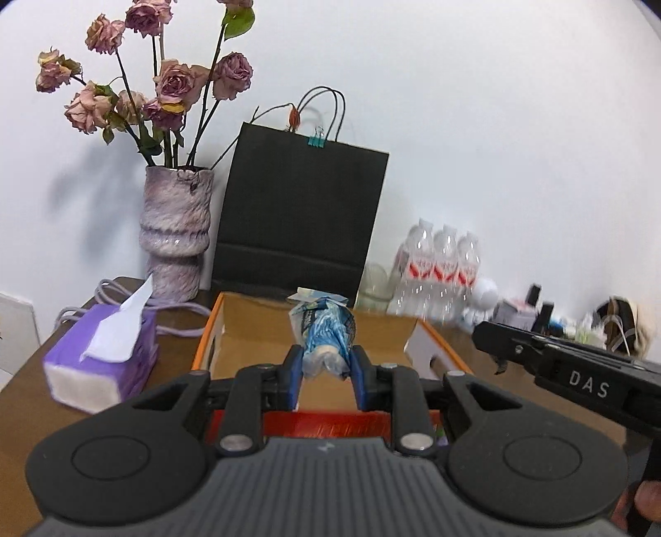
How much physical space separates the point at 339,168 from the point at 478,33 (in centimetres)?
54.6

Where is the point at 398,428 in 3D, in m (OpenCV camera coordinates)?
(0.017, 0.036, 0.066)

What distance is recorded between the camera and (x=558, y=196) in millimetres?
676

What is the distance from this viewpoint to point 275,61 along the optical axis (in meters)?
0.494

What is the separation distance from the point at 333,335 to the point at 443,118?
2.062ft

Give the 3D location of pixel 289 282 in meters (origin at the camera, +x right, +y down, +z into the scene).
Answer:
(-0.067, 0.010, 0.530)

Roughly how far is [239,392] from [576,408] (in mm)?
646

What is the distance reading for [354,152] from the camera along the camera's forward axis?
479 millimetres

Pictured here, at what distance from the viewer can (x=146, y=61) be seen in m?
0.442

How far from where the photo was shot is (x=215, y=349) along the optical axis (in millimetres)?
382

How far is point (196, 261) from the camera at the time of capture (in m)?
0.533

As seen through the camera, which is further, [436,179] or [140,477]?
[436,179]

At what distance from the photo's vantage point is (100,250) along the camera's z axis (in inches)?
22.00

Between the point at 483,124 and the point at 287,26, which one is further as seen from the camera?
the point at 483,124

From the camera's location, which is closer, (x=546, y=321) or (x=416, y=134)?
(x=416, y=134)

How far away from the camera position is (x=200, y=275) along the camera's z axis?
1.931 feet

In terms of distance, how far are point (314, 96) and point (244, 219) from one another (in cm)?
28.6

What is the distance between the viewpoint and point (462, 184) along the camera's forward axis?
632 mm

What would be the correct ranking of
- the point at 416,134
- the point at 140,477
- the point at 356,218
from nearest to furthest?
the point at 140,477
the point at 356,218
the point at 416,134

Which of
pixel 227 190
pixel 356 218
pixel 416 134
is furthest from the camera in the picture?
pixel 416 134

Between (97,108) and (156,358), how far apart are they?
356 millimetres

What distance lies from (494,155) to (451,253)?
10.64 inches

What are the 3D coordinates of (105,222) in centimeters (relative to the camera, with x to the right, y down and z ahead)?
(-48.9, -12.0, 54.2)
